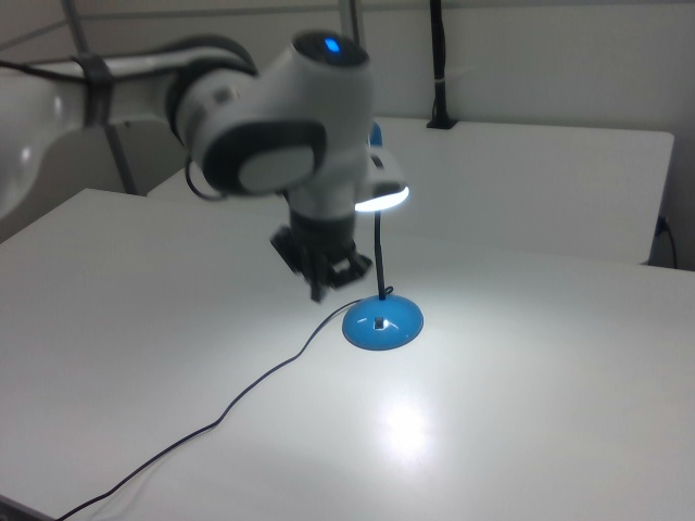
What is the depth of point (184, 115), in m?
0.584
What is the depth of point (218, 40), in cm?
63.0
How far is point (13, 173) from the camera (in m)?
0.478
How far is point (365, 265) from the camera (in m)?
0.764
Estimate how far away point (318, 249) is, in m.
0.722
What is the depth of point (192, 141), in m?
0.572
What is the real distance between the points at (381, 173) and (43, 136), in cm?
31.9
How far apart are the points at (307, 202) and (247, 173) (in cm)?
10.9
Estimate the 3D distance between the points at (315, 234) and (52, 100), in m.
0.285
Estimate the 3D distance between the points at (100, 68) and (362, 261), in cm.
34.3
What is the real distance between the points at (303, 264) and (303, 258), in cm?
1.0
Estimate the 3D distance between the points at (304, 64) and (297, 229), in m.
0.208
